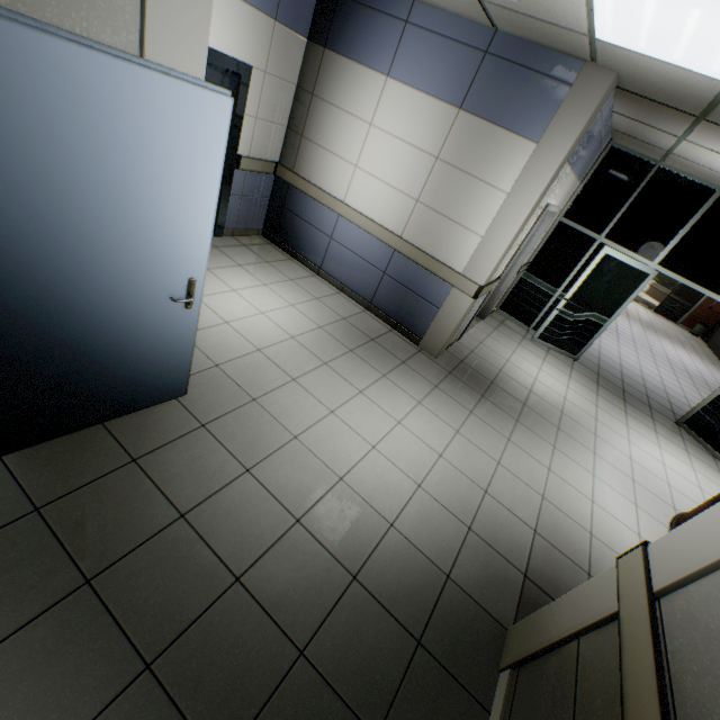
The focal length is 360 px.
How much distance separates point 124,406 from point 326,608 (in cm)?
182

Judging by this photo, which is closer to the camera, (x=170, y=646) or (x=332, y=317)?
(x=170, y=646)

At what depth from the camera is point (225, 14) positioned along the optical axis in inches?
146

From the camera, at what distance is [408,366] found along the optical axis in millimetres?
4500

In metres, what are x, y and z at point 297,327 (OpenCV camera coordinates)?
(-0.73, -0.38, 4.21)

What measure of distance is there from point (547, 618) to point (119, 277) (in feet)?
9.91

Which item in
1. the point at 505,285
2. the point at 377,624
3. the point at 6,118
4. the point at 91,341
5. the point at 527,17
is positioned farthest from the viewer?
the point at 505,285

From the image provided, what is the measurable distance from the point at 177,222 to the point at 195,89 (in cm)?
61

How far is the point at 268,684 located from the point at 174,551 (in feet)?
2.67

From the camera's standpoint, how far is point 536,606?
2.58 m

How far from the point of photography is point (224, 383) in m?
3.11

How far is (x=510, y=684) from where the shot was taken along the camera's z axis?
2027mm

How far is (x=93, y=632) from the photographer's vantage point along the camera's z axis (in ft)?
5.36

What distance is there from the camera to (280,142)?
5168 millimetres

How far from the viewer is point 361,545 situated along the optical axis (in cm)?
244

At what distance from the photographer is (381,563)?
2.40 meters

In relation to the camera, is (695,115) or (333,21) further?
(333,21)

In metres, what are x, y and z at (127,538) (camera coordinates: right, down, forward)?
(-1.27, 0.97, 1.96)

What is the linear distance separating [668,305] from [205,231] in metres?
20.7

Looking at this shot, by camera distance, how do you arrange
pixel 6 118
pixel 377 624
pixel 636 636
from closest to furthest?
pixel 6 118
pixel 636 636
pixel 377 624

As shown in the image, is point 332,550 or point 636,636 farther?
point 332,550

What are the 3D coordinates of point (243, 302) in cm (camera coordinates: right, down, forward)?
(-136, -68, 420)

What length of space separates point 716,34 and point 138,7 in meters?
2.96
